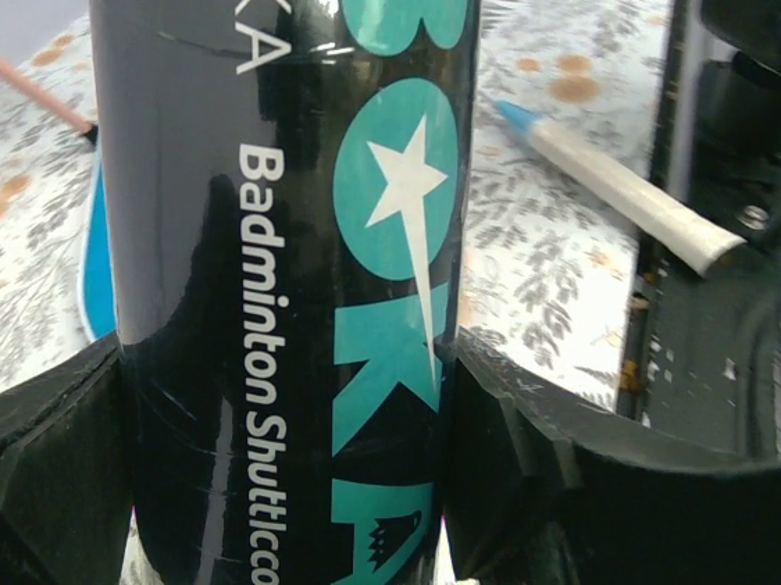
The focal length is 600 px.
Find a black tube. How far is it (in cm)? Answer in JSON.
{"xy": [288, 29], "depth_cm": 7.5}
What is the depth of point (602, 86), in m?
0.50
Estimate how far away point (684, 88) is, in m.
0.48
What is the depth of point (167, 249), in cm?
8.7
